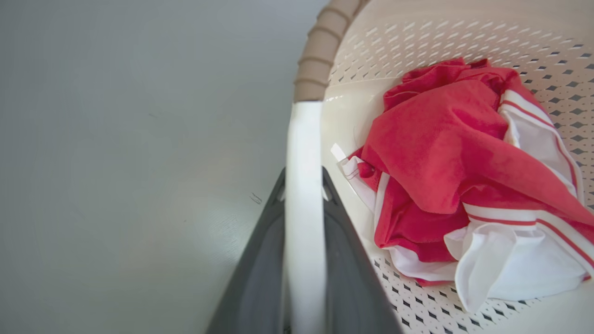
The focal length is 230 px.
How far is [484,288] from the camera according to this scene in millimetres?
141

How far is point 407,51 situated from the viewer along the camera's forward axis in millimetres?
159

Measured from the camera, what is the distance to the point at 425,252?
0.184m

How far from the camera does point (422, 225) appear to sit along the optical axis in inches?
7.12

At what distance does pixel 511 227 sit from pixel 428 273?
2.62 inches

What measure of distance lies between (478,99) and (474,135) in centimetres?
2.7

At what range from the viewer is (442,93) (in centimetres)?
15.0

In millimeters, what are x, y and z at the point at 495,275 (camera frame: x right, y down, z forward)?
(126, 73, 136)

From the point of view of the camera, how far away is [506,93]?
0.152 metres

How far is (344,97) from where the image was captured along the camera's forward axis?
0.194 meters

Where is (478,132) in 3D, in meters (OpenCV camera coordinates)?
(0.116, -0.017, 0.140)

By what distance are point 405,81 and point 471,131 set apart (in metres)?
0.064

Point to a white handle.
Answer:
[304,139]

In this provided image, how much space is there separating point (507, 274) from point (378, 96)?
159mm

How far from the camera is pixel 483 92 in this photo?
0.151 metres
